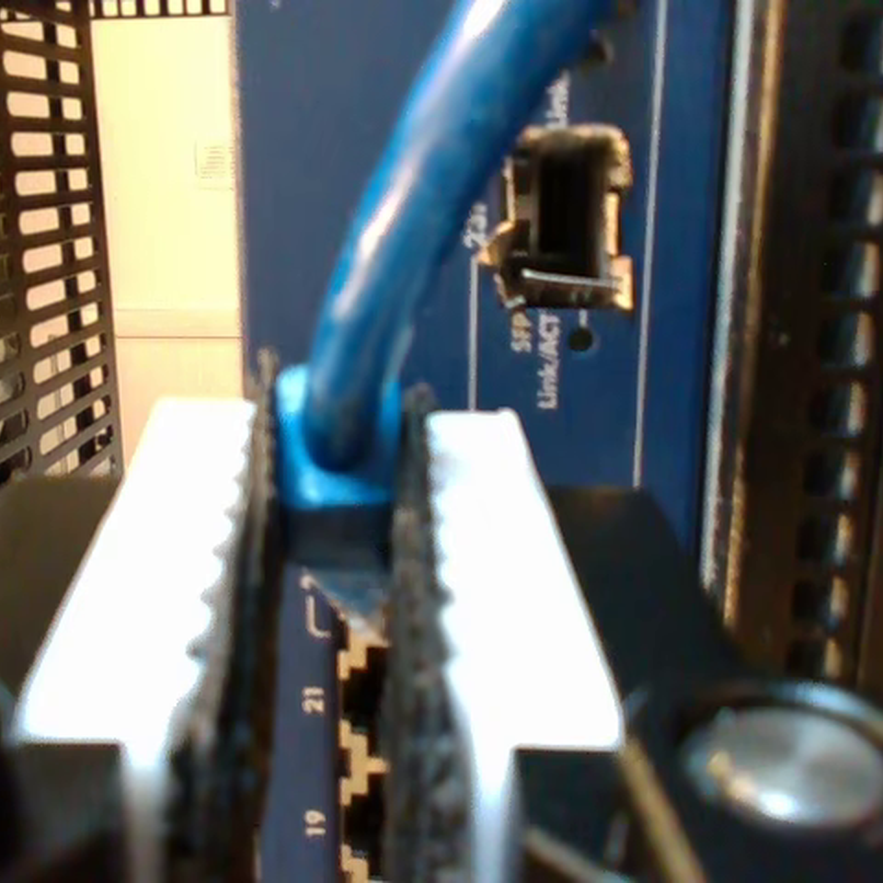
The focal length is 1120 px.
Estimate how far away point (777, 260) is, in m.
0.094
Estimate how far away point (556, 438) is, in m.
0.111
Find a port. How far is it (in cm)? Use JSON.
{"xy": [550, 252], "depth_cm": 10.6}
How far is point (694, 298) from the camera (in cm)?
10.5
